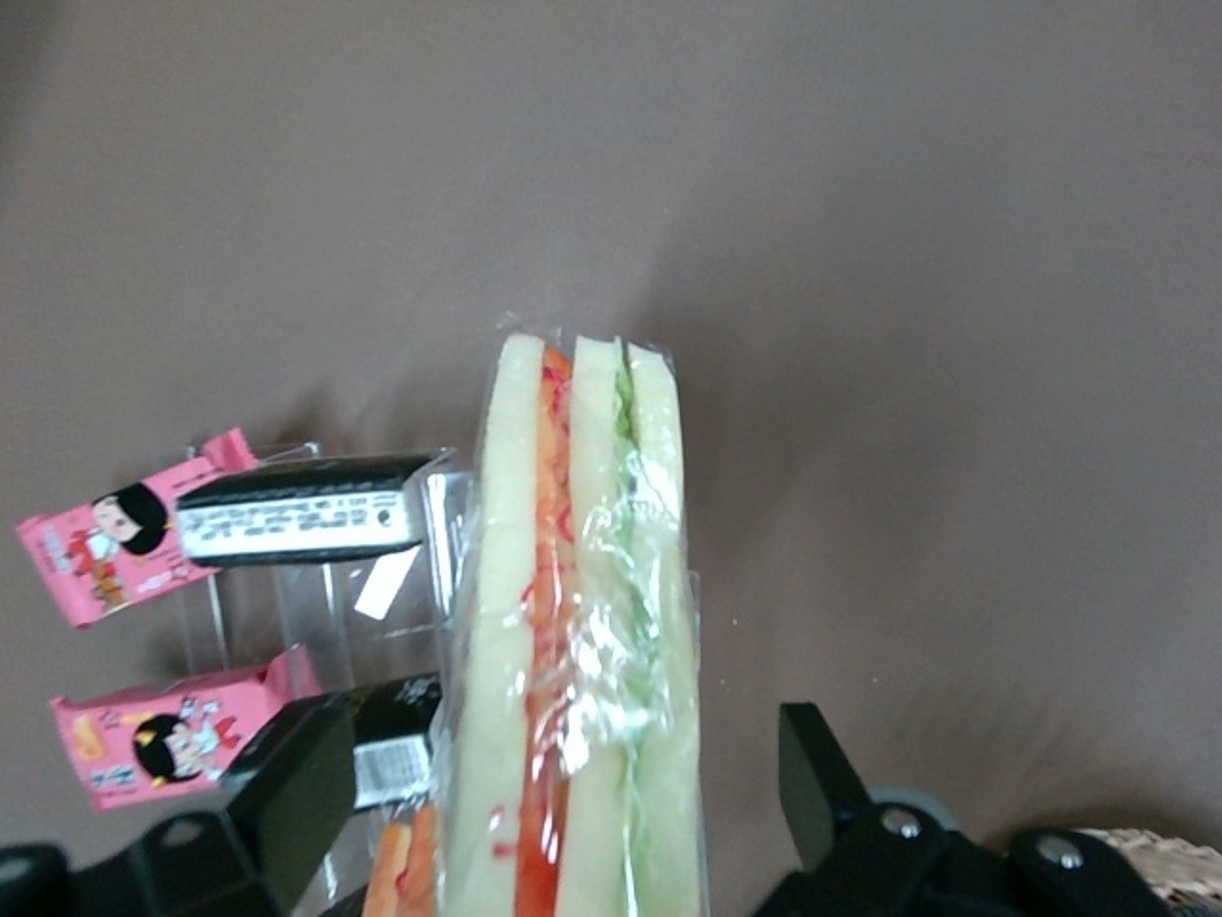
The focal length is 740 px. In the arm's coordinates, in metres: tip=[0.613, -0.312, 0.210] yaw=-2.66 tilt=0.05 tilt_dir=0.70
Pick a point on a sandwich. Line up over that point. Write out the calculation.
Sandwich: at (573, 669)
Spot straight below the gripper: (573, 712)
Error right in the image ≈ 0.000 m
Error up in the image ≈ 0.010 m
Image right, in the arm's axes = (cos(yaw), sin(yaw)) = (cos(-2.66), sin(-2.66)) = (-0.886, -0.463)
Image up, in the arm's axes = (-sin(yaw), cos(yaw)) = (0.463, -0.886)
Move = error right × image right + error up × image up = 0.000 × (-0.886, -0.463) + 0.010 × (0.463, -0.886) = (0.005, -0.009) m
New position = tip + move = (0.613, -0.312) + (0.005, -0.009) = (0.618, -0.321) m
Distance to move = √(0.005² + (-0.009)²) = 0.010 m
Lined up already (within 0.02 m)? 0.010 < 0.02, so yes
